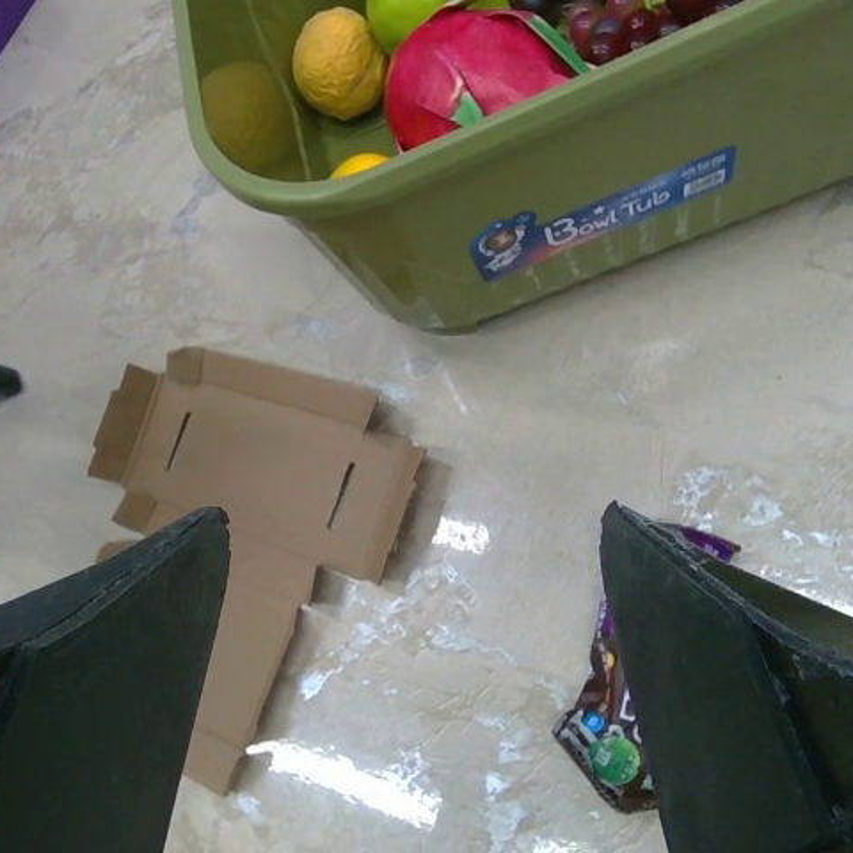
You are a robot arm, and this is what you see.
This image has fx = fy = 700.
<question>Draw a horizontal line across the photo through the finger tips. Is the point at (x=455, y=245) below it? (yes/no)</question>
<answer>no</answer>
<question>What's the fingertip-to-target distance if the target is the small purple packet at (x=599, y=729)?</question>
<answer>about 20.1 centimeters</answer>
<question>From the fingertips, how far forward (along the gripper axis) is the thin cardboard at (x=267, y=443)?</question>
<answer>about 18.8 centimeters</answer>
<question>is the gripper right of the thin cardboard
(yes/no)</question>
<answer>yes</answer>
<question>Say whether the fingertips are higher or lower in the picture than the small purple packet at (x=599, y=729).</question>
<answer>higher</answer>
